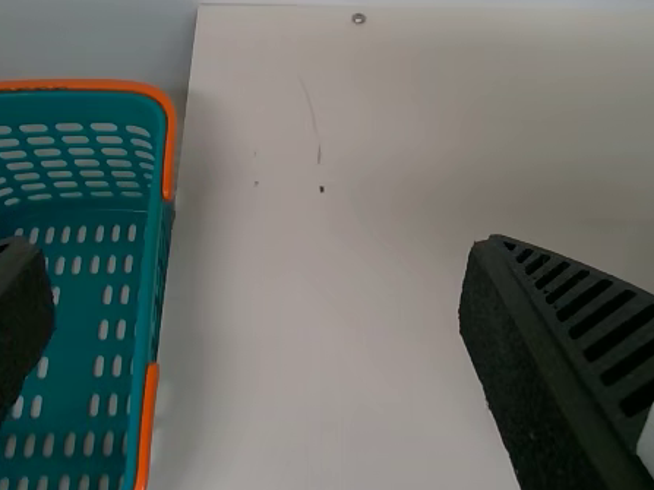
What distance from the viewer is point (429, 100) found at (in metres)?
0.541

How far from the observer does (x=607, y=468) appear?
0.069m

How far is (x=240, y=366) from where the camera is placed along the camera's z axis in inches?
17.04

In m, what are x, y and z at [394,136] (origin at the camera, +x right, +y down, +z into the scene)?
(0.061, -0.100, 0.522)

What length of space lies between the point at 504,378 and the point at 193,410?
35.9cm

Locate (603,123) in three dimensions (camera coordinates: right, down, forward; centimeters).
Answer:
(26.0, -11.5, 54.2)

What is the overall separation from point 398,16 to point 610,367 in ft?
1.843

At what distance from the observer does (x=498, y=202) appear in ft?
1.645

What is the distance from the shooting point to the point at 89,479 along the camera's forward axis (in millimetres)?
498

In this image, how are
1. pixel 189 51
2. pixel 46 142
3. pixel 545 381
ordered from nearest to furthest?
pixel 545 381 < pixel 46 142 < pixel 189 51

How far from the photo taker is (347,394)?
43.0cm

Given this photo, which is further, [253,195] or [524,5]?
[524,5]

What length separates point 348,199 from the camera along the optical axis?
1.620 feet

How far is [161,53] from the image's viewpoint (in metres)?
0.639

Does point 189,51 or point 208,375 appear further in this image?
point 189,51

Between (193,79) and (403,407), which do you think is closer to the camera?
(403,407)

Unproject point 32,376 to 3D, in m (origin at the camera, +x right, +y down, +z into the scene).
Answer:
(-0.279, 0.125, 0.535)

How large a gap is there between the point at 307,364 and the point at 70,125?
310mm

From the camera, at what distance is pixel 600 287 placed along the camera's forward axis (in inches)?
3.75

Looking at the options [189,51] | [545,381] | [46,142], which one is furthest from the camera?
[189,51]

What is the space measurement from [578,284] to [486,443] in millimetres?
361

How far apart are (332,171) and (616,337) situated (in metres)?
0.426

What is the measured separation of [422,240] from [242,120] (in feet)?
0.643
